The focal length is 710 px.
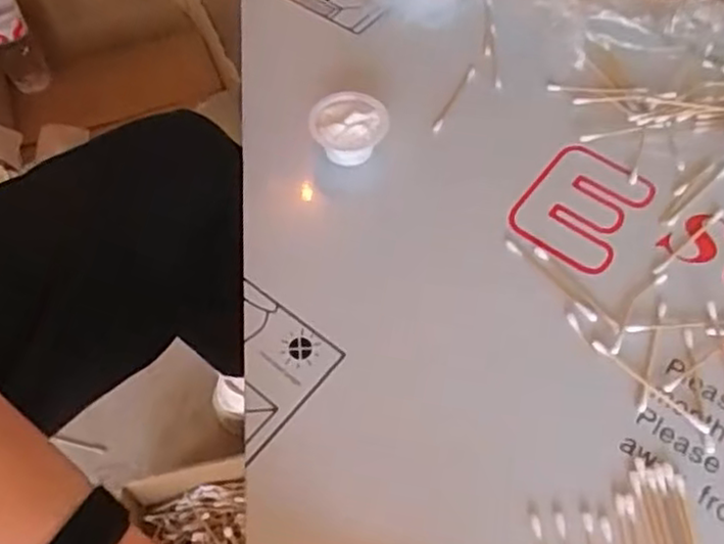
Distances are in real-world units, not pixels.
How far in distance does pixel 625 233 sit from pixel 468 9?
0.761ft

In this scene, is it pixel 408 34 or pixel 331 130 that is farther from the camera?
pixel 408 34

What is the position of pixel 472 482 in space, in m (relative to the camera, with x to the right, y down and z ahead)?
(0.057, 0.108, 0.386)

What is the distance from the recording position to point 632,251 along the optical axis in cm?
45.6

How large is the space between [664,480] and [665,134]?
23.9 cm

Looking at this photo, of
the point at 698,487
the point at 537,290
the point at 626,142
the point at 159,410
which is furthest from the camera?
the point at 159,410

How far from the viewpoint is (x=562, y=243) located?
459mm

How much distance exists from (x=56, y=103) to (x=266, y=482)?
3.224ft

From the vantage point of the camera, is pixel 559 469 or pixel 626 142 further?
pixel 626 142

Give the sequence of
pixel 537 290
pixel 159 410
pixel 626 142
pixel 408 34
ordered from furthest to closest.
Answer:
pixel 159 410, pixel 408 34, pixel 626 142, pixel 537 290

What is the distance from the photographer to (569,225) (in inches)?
18.47

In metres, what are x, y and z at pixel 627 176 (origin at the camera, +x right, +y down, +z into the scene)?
(0.180, -0.066, 0.486)

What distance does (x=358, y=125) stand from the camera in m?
0.476

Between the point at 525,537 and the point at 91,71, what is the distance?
1.070 metres

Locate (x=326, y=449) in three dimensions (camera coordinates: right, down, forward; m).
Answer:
(-0.020, 0.095, 0.397)

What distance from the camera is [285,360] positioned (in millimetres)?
422

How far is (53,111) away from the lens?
1151 millimetres

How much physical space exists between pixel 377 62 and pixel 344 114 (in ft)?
0.375

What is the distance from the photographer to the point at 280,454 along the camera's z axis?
394 millimetres

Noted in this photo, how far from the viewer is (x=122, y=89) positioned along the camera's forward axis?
1.164 meters

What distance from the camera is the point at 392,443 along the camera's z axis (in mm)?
399

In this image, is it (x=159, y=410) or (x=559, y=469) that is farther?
(x=159, y=410)

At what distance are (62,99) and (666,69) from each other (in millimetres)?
978
